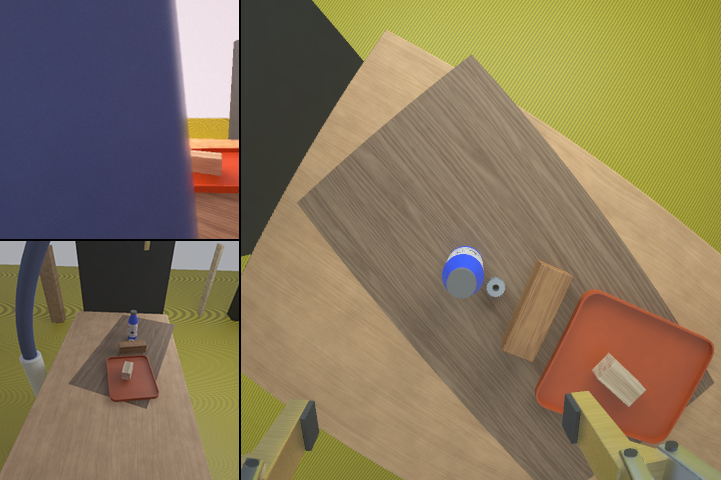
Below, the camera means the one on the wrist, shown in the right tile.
* **the block at pixel x=535, y=311 along-axis offset from the fingertips:** 36.6 centimeters.
* **gripper move to the bottle at pixel x=463, y=272 (L/R, U/D, F/B):** Right 2.7 centimeters, up 0.3 centimeters, forward 27.1 centimeters.
* **side offset from the gripper to the gear at pixel x=495, y=291:** Right 7.8 centimeters.
* **the block at pixel x=535, y=311 lateral side vs the fingertips:** Right.
* **the gear at pixel x=495, y=291 depth value:** 56.5 centimeters.
